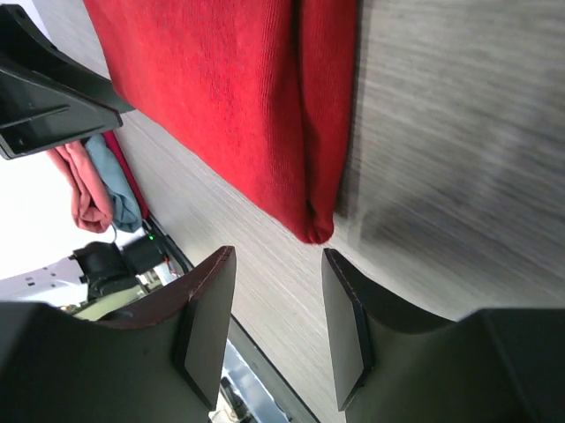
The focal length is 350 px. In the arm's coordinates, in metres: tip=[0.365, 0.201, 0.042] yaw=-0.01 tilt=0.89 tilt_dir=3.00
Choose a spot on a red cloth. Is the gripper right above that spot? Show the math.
Red cloth: pixel (245, 79)
Spot straight below the gripper: (298, 239)
Error right in the image ≈ -0.020 m
Error up in the image ≈ 0.069 m
Image right, in the arm's axes = (cos(yaw), sin(yaw)) = (cos(-0.01), sin(-0.01)) = (1.000, -0.010)
Image up, in the arm's axes = (-sin(yaw), cos(yaw)) = (0.010, 1.000)
Move = error right × image right + error up × image up = -0.020 × (1.000, -0.010) + 0.069 × (0.010, 1.000) = (-0.019, 0.069) m
Goal = tip + move = (0.365, 0.201) + (-0.019, 0.069) = (0.346, 0.270) m
Distance to move = √((-0.019)² + 0.069²) = 0.072 m
Lined up (within 0.02 m)? 0.072 ≥ 0.02, so no
